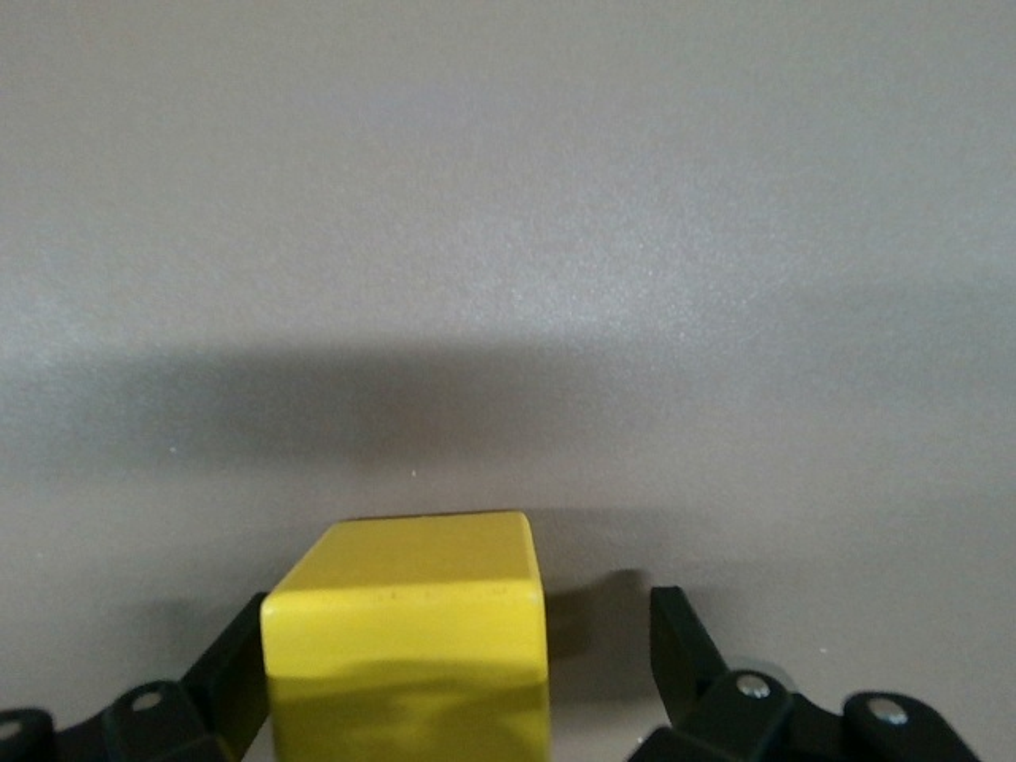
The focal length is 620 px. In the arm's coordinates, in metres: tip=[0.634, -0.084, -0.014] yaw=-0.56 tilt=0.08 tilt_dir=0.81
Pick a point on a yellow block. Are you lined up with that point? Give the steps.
Yellow block: at (404, 634)
Going straight down, the gripper lands at: (471, 607)
Offset right in the picture ≈ -0.010 m
Offset up in the picture ≈ 0.017 m, after correcting for the viewing angle (in raw pixels, the point is below the landing spot)
Picture right, in the arm's axes = (cos(yaw), sin(yaw)) = (cos(-0.56), sin(-0.56)) = (0.847, -0.531)
Picture up, in the arm's axes = (-sin(yaw), cos(yaw)) = (0.531, 0.847)
Move = offset right * picture right + offset up * picture up = -0.010 * (0.847, -0.531) + 0.017 * (0.531, 0.847) = (0.001, 0.020) m
New position = tip + move = (0.634, -0.084) + (0.001, 0.020) = (0.635, -0.064) m
Distance to move = sqrt(0.001^2 + 0.020^2) = 0.02002 m
Lined up (within 0.02 m)? 0.02002 >= 0.02, so no
